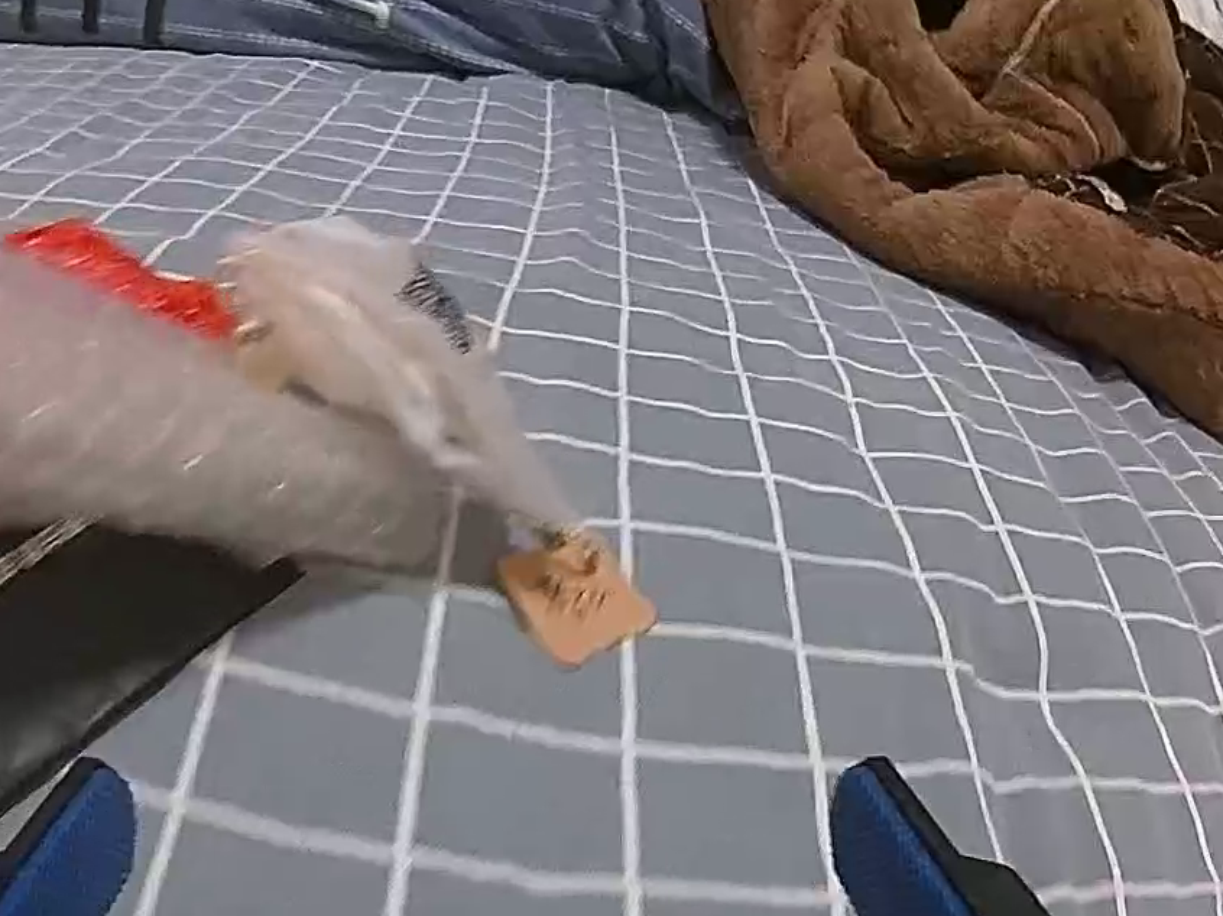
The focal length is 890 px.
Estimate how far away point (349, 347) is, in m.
0.20
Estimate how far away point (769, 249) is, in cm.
48.5
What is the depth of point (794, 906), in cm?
17.8
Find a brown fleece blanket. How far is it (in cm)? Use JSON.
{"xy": [1005, 77], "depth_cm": 49.0}
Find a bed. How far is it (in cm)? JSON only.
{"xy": [759, 817], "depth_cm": 19.4}
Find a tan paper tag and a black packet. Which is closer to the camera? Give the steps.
Tan paper tag: at (578, 597), depth ~ 23.4 cm
Black packet: at (36, 672), depth ~ 18.1 cm
Depths: 18.1 < 23.4
Answer: black packet
